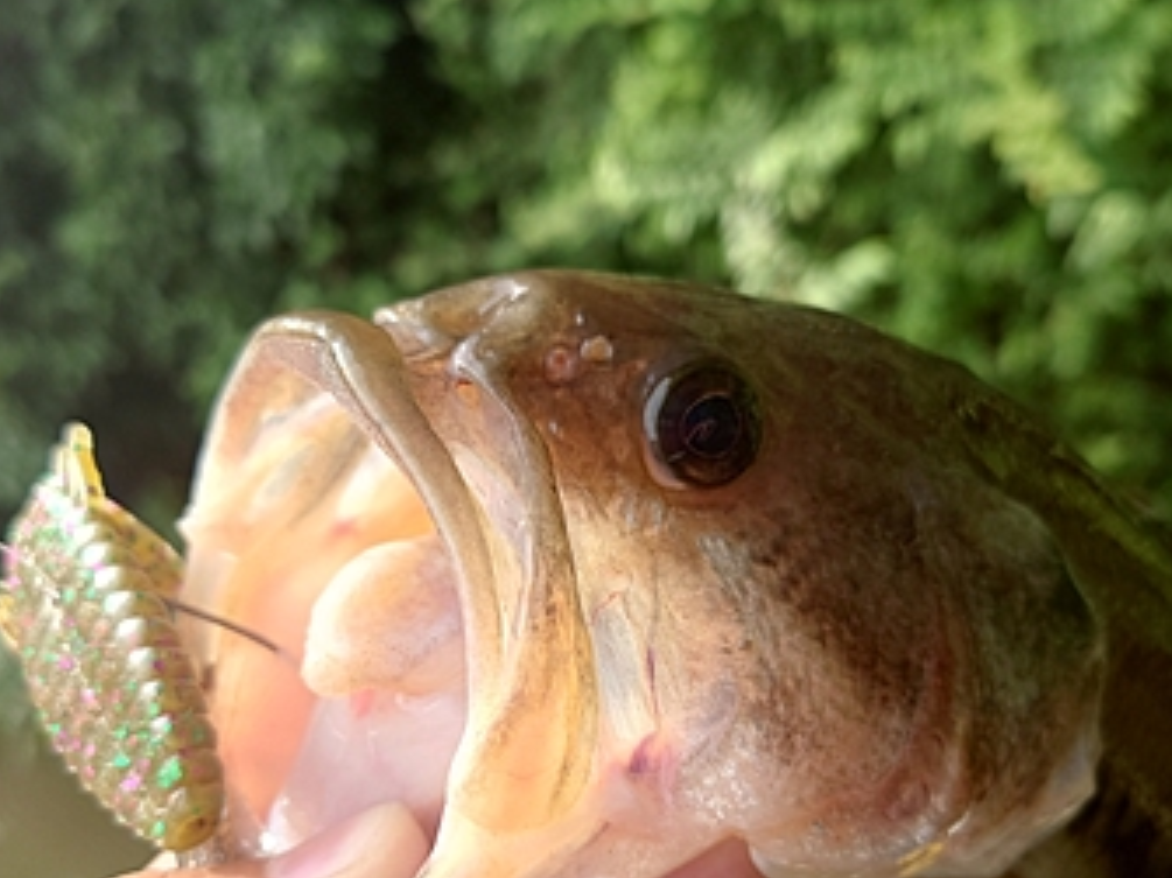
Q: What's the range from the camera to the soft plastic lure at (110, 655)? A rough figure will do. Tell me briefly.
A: Roughly 200 millimetres.
